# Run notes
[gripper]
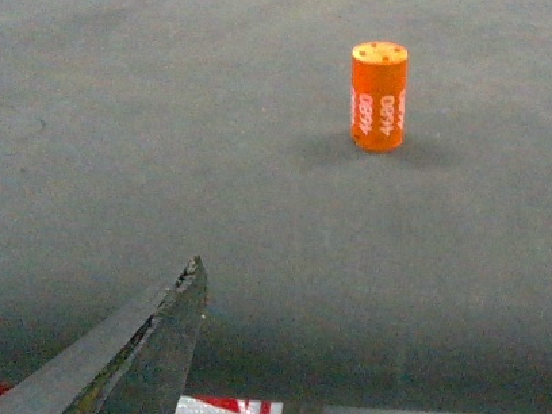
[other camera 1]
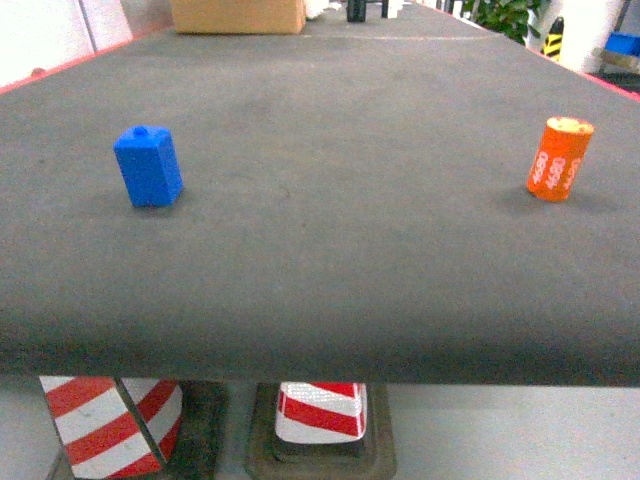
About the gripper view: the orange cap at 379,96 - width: 4.4 centimetres
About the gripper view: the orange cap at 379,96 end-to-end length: 9.3 centimetres
